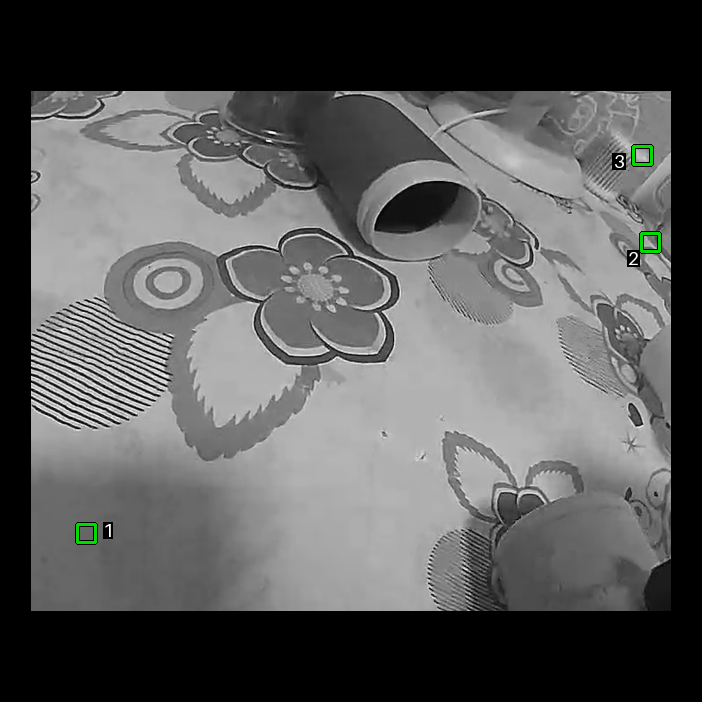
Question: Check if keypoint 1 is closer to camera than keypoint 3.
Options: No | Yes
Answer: Yes

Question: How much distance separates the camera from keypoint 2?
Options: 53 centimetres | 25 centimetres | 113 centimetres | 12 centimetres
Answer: 53 centimetres

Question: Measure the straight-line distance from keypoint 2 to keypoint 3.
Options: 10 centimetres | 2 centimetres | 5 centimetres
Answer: 10 centimetres

